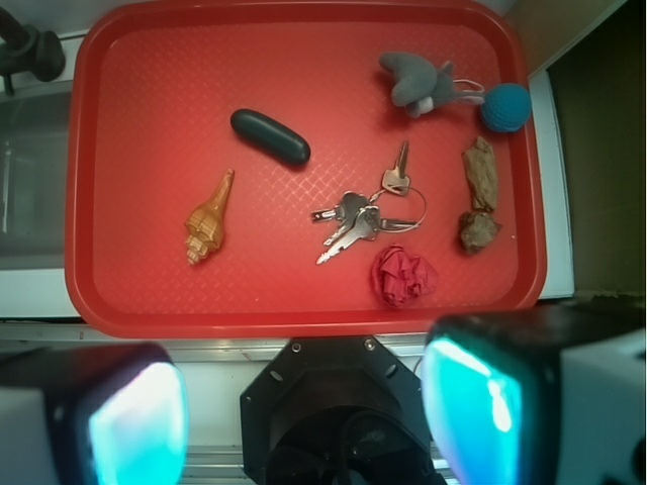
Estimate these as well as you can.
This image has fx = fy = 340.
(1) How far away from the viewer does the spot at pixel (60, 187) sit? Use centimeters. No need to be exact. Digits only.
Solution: 30
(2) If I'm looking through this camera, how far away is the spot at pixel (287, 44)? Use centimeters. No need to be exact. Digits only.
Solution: 30
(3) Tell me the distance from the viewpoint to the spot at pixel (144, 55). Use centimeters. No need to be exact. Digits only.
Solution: 30
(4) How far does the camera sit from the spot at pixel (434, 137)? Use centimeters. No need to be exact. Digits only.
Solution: 30
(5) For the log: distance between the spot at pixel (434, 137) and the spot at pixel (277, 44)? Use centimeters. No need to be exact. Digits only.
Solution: 17
